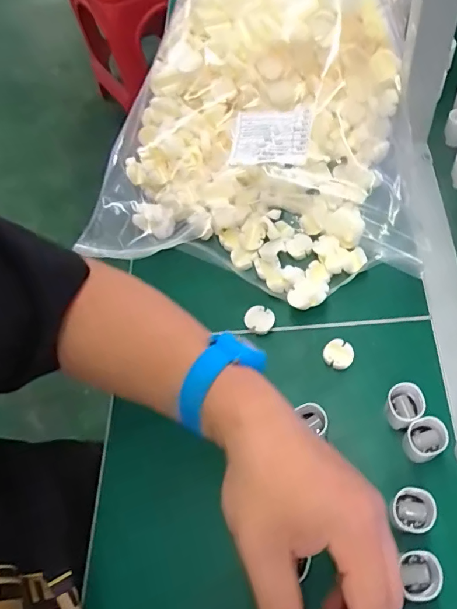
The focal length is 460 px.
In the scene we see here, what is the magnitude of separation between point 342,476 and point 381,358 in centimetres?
18.4

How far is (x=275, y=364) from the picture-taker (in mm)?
427

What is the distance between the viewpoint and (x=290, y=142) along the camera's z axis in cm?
40.5

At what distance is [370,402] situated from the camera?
388mm

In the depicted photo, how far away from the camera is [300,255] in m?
0.47

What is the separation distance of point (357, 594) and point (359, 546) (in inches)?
0.80

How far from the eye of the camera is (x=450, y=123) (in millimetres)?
496

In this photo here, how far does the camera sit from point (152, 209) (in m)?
0.49

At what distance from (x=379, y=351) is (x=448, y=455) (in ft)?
0.35

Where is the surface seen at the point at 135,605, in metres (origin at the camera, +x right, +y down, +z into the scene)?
(-0.061, 0.224, 0.374)

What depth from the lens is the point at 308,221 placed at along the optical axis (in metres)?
0.46

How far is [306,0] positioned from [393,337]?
37.2 cm

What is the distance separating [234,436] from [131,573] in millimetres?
196

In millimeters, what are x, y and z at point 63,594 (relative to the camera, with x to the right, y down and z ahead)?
(-104, 197, 355)

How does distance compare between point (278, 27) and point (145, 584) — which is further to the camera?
point (278, 27)

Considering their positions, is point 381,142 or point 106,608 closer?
point 106,608

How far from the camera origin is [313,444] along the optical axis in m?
0.26

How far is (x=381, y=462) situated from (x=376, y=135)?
347mm

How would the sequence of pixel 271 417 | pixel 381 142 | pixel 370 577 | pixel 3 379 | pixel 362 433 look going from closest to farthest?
1. pixel 370 577
2. pixel 271 417
3. pixel 3 379
4. pixel 362 433
5. pixel 381 142

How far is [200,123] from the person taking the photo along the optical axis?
0.50 meters

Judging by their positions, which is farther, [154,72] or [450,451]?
[154,72]

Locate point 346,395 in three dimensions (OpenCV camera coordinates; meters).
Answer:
(0.109, 0.081, 0.398)

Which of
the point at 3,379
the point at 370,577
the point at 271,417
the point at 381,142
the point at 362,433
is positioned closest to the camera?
the point at 370,577
